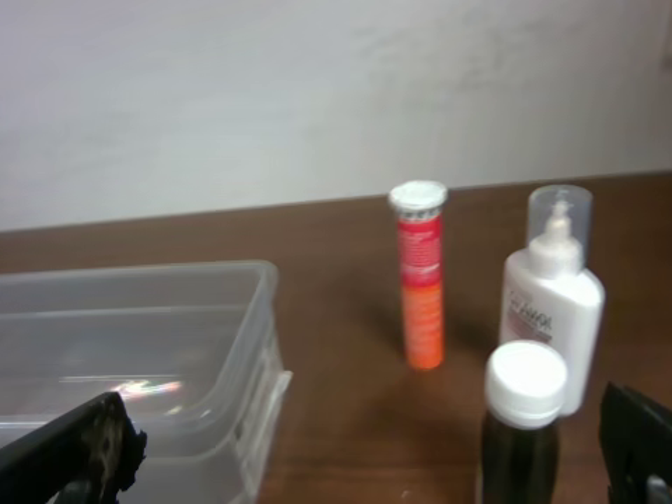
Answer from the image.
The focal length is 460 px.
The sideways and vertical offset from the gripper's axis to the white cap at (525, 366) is 2.7 inches to the right and 1.7 inches down.
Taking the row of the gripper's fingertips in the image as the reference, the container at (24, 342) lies above it.
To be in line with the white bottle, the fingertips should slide 4.3 inches to the right.
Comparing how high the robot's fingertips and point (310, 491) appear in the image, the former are higher.
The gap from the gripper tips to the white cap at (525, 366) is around 4.3 inches.
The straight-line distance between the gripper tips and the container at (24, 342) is 15.0 inches.
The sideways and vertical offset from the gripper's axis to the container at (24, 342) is 10.4 inches to the left and 5.9 inches down.
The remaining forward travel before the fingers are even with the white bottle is 5.5 inches.
